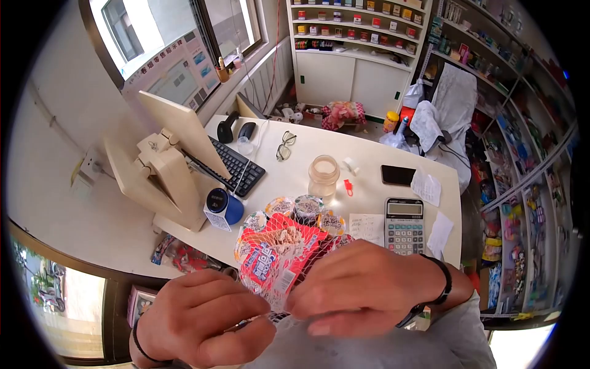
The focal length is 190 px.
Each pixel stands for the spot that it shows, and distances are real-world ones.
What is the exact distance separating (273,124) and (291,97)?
151.1cm

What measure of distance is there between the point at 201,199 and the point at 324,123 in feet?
5.422

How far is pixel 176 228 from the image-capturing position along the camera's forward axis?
562mm

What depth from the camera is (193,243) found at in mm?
577

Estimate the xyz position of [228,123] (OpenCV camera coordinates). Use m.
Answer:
(-0.291, -0.280, 0.734)

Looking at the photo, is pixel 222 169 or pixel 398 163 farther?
pixel 398 163

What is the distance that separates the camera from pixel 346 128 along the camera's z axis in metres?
2.025

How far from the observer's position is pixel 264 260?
25.4 centimetres

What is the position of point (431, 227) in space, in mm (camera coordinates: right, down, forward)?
(474, 132, 538)

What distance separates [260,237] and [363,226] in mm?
388

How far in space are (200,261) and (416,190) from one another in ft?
4.132

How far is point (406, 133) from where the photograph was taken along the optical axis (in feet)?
6.005

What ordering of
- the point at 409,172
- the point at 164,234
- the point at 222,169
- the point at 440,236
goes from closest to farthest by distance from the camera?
the point at 222,169 < the point at 440,236 < the point at 409,172 < the point at 164,234

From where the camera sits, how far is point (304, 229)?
26.4 centimetres

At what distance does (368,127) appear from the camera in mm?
2145

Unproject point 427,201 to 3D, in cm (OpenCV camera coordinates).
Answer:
(48.8, 4.3, 58.7)

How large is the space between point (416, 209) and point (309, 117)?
1.810m

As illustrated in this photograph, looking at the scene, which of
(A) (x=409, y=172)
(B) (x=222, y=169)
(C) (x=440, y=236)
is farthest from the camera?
(A) (x=409, y=172)

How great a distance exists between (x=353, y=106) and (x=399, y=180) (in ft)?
4.901

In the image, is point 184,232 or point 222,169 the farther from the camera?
point 184,232

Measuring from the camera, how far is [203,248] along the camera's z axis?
57.8 centimetres

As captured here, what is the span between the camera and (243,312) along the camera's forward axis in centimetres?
11.6

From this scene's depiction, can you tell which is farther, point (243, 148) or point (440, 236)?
point (243, 148)
